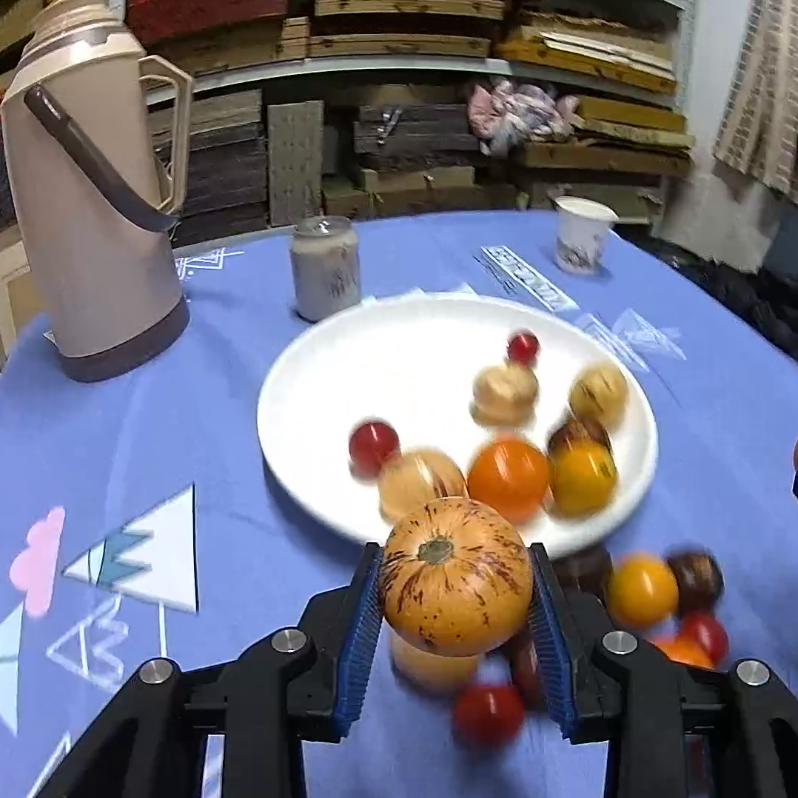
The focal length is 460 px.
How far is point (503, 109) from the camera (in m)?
1.111
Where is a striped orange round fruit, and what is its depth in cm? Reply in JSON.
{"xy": [457, 576], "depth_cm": 9.5}
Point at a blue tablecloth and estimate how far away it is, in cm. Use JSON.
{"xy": [82, 454], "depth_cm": 27.0}
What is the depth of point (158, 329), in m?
0.362
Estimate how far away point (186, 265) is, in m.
0.494
